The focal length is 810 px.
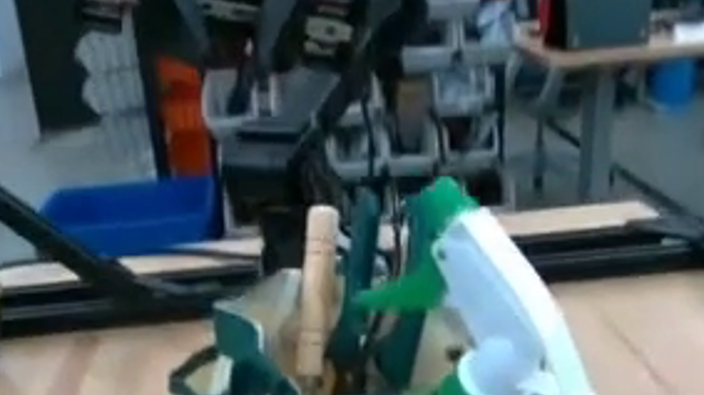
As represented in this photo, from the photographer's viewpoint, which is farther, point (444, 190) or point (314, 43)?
point (314, 43)

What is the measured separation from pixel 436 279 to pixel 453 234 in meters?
0.022

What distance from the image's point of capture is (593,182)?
276.3cm

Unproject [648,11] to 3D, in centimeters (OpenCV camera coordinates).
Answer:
(78.6, -49.2, 228.9)

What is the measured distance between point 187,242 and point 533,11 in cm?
120.3

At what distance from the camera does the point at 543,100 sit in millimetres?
3115

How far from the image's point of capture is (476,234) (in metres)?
0.270

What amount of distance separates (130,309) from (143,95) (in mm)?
2191

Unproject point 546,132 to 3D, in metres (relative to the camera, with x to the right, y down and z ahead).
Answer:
(0.861, -0.280, 3.746)

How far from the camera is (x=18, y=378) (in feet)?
2.022

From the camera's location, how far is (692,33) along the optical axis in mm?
2378

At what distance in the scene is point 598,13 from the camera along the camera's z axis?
226.9 centimetres

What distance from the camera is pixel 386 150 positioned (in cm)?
242.1

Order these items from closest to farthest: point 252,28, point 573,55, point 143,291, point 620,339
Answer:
point 252,28
point 620,339
point 143,291
point 573,55

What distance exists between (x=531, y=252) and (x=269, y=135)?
272mm

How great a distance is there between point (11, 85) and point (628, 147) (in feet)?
12.957

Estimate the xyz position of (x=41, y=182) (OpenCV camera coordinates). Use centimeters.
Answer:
(-149.8, -7.3, 377.9)

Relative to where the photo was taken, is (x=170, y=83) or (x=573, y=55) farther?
(x=170, y=83)

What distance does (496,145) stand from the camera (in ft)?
7.959

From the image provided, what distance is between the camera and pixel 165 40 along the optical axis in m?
0.496

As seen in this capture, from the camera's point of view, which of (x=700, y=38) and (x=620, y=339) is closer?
(x=620, y=339)

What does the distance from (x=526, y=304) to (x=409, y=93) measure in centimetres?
218.3

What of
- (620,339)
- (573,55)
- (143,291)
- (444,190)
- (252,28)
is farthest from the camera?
(573,55)
